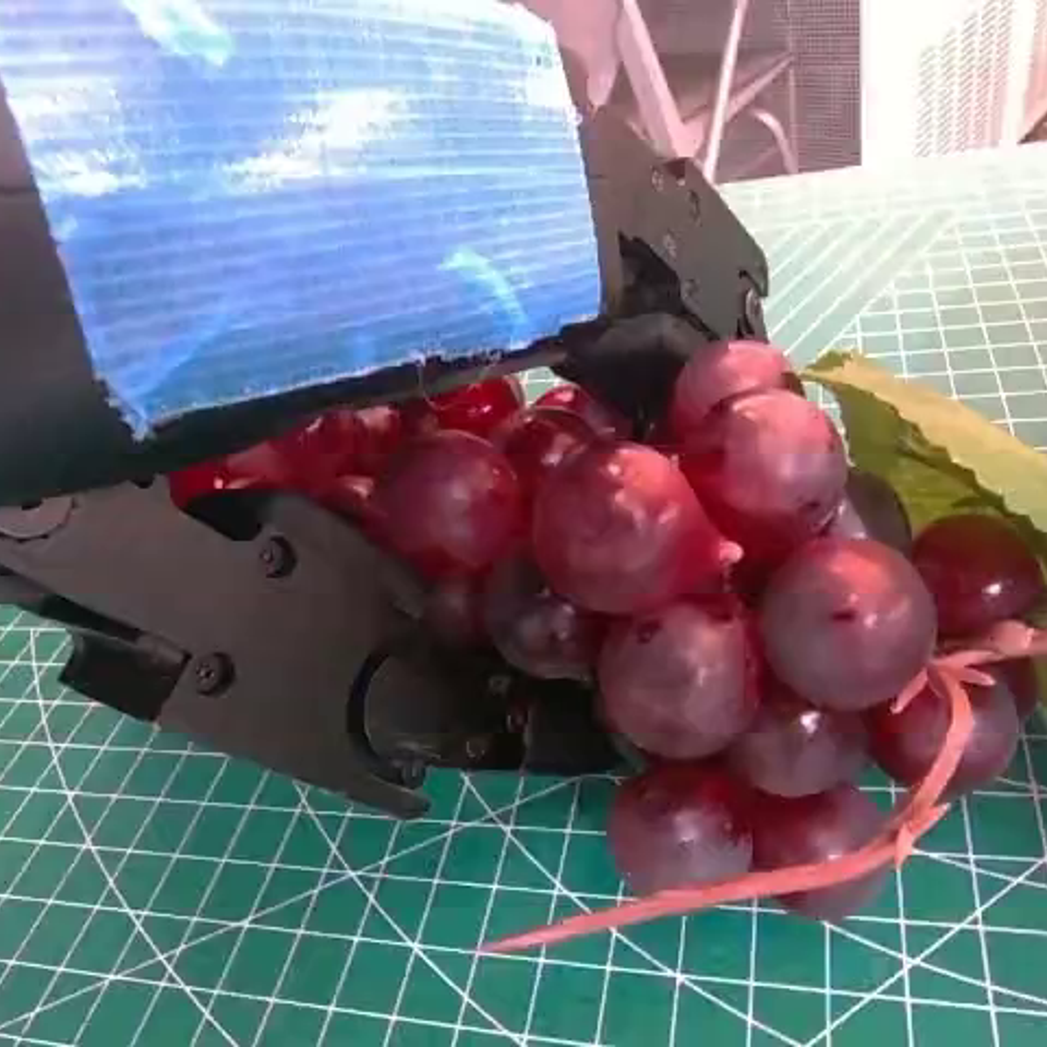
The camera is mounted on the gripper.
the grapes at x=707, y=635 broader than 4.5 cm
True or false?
false
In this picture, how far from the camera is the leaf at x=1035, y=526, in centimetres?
10.0 cm from the camera.
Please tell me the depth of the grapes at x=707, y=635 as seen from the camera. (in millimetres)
Approximately 91 mm.
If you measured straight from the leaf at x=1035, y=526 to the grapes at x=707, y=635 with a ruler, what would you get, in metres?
Estimated: 0.042 m.
